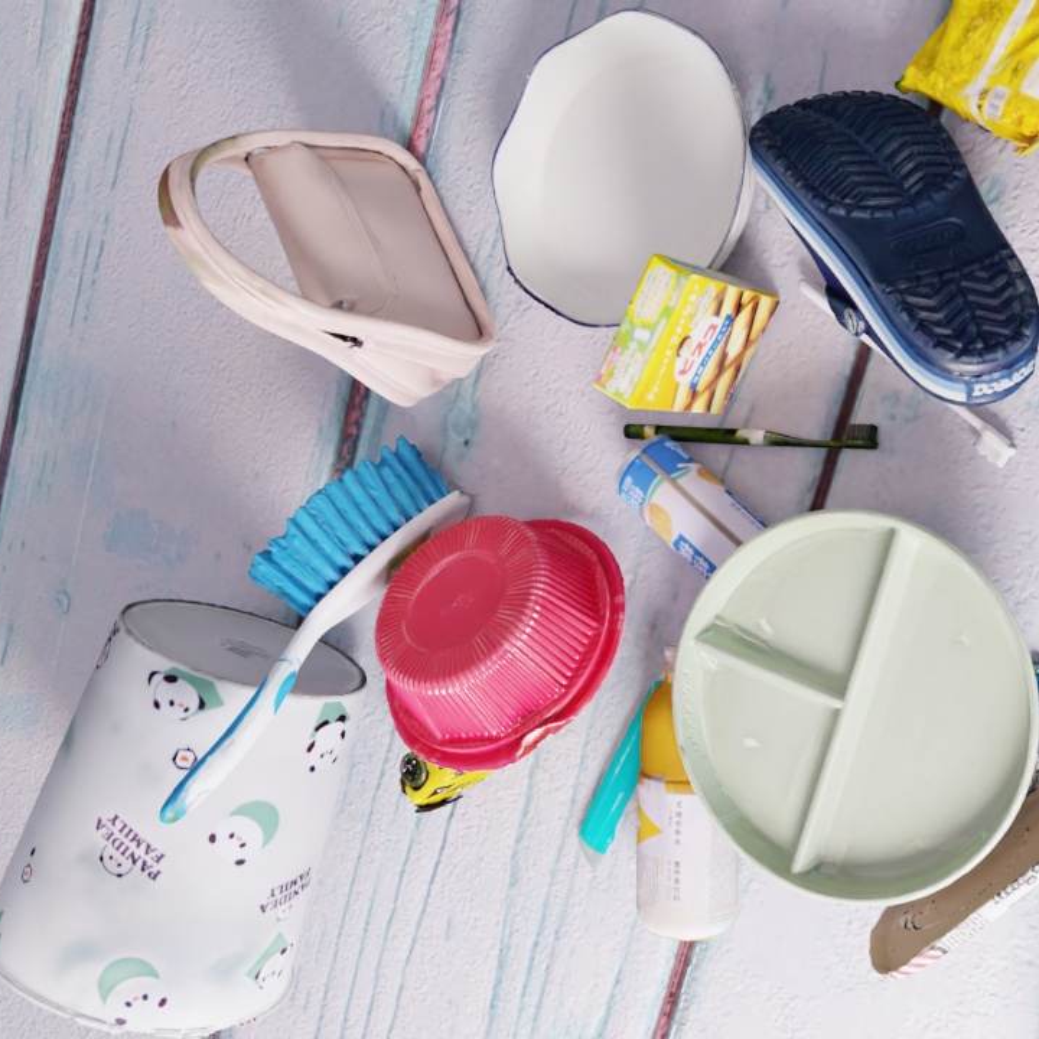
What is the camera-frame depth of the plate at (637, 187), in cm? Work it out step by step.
Opposite edges: (617, 11), (617, 324)
Actual span parallel to the image plane ≈ 21.0 cm
Span in the image = 324 - 11 = 313 px
Focal length ≈ 1320 px
Distance from the camera = focal length × actual span / span in the image = 1320 × 21.0 / 313 = 88.6 cm
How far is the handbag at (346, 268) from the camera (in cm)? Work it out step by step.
Opposite edges: (165, 166), (491, 350)
Actual span parallel to the image plane ≈ 25.4 cm
Span in the image = √((491 - 165)² + (350 - 166)²) = 374 px
Distance from the camera = focal length × actual span / span in the image = 1320 × 25.4 / 374 = 89.6 cm
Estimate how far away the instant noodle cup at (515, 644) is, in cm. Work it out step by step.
Opposite edges: (496, 514), (496, 770)
Actual span parallel to the image plane ≈ 17.2 cm
Span in the image = 770 - 514 = 256 px
Distance from the camera = focal length × actual span / span in the image = 1320 × 17.2 / 256 = 88.7 cm
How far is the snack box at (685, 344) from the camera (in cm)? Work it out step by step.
Opposite edges: (717, 272), (653, 411)
Actual span parallel to the image plane ≈ 9.5 cm
Span in the image = √((717 - 653)² + (411 - 272)²) = 153 px
Distance from the camera = focal length × actual span / span in the image = 1320 × 9.5 / 153 = 82.0 cm
